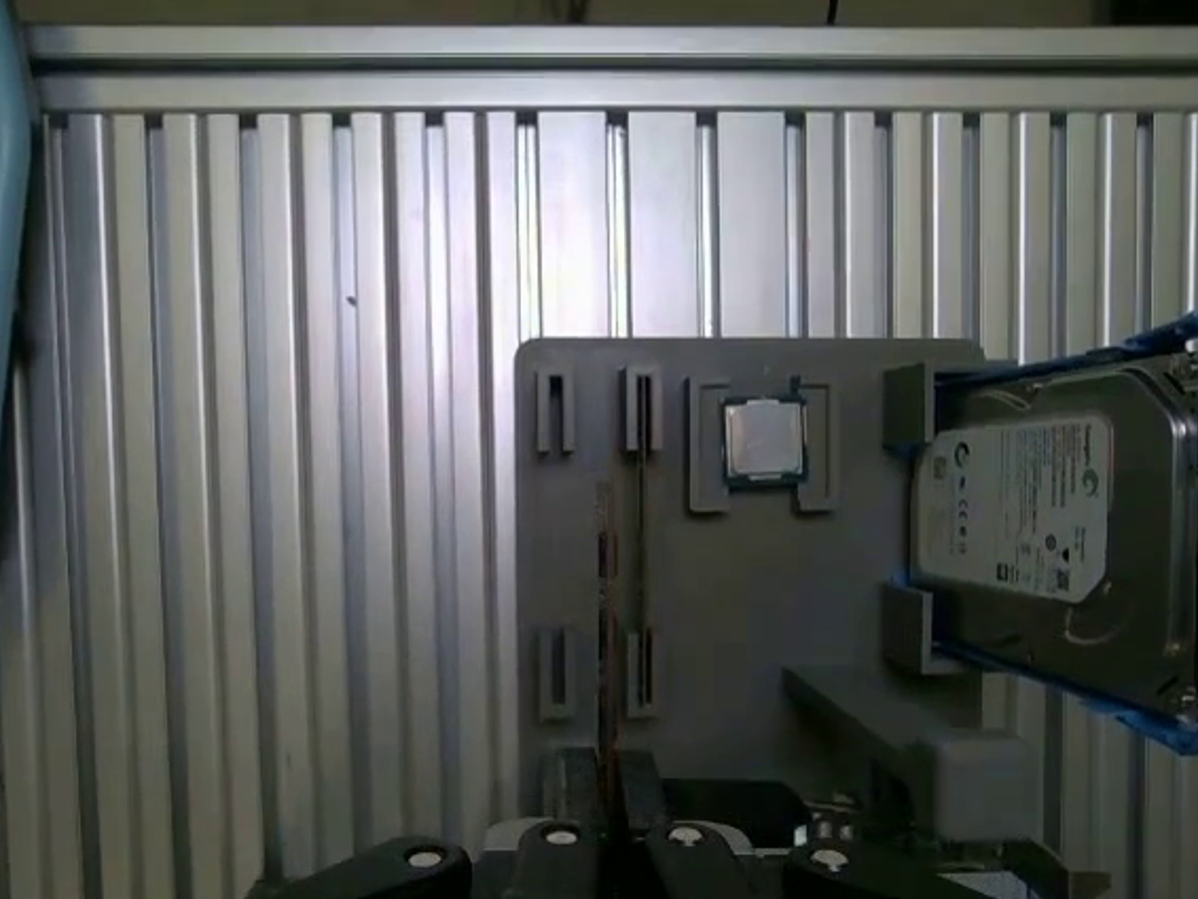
the depth at the square silver processor at [763, 428] (cm)? Leave out the unit.
Answer: 34.9
Width across the square silver processor at [763, 428], please. Give it in cm. Leave out the unit.
Answer: 3.2
